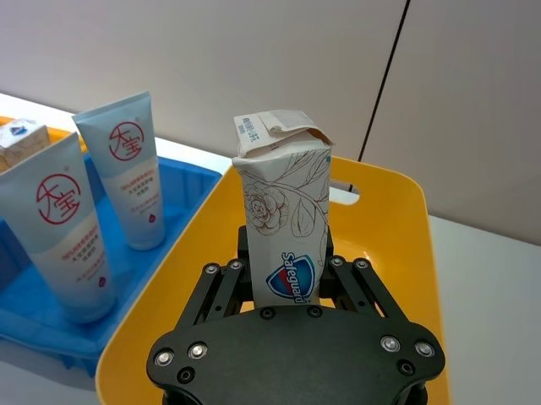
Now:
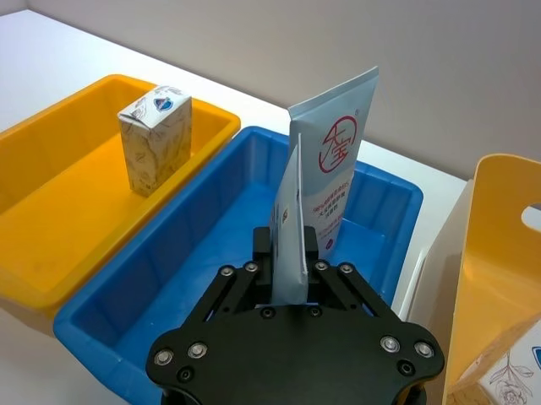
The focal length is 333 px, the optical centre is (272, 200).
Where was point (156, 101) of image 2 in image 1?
[12, 129]
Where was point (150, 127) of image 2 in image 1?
[5, 147]
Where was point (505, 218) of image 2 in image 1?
hidden
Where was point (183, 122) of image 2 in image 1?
[41, 145]
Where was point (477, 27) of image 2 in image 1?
[249, 69]
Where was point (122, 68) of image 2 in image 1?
[2, 111]
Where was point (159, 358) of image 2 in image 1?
on the gripper
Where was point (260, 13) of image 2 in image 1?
[114, 64]
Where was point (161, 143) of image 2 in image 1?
[18, 160]
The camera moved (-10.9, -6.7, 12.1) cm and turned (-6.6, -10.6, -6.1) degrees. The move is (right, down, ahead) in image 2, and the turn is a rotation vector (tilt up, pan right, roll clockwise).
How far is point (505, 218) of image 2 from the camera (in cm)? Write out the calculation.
In image 1: hidden, so can't triangulate
Depth ≈ 27.7 cm
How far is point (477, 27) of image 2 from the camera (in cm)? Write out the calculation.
In image 1: (249, 69)
Lens distortion: small
Without the rotation = (249, 69) rotated by (6.6, 10.6, 6.1) degrees = (328, 23)
Parallax in x = 328 - 477 = -149 px
Pixels from centre = 328 - 272 = 56 px
Depth = (focal length * move right - pixels from centre * move ahead) / parallax = (333 * (-10.9) - 56 * 12.1) / (-149) = (-3629.7 - 677.6) / (-149) = -4307.3 / (-149) = 28.9 cm
